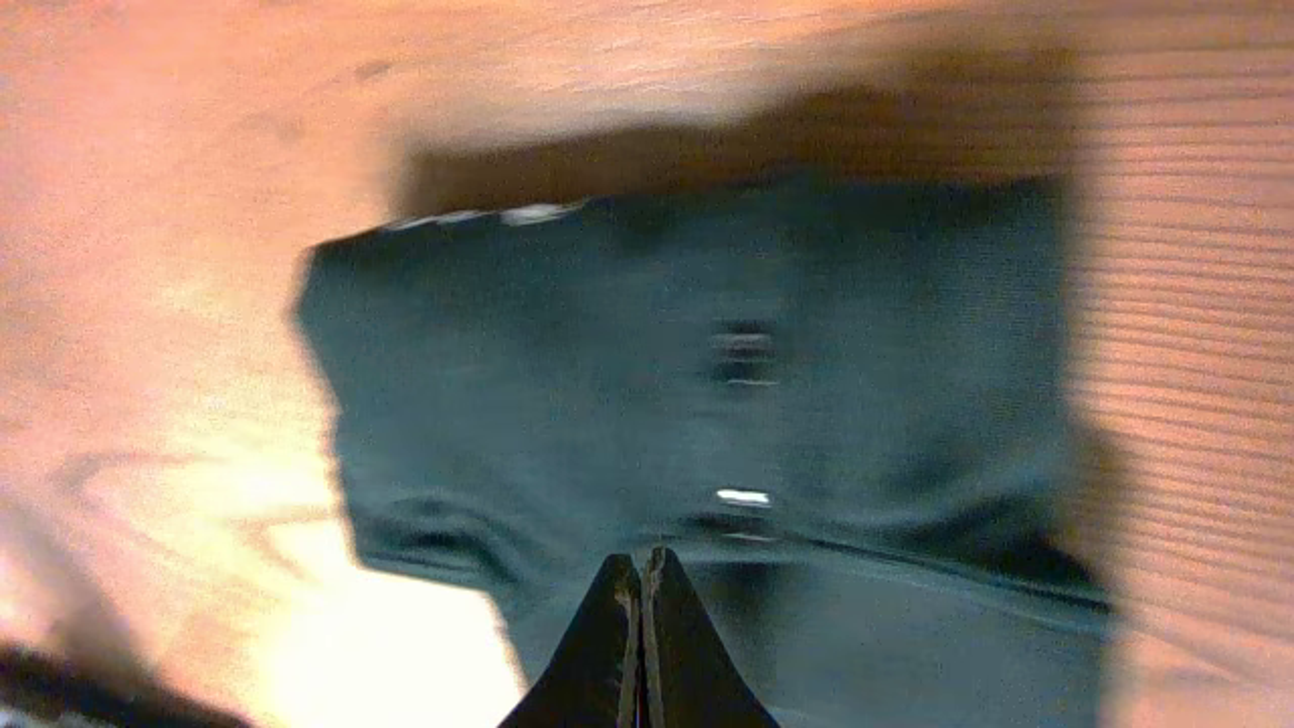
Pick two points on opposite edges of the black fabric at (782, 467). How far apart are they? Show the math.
True size ≈ 21.5 cm
Edge pixels: (350, 515), (1066, 436)
Size in pixels = √((1066 − 350)² + (515 − 436)²) = 720 px
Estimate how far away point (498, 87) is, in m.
0.184
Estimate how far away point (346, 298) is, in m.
0.179
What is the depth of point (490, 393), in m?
0.182
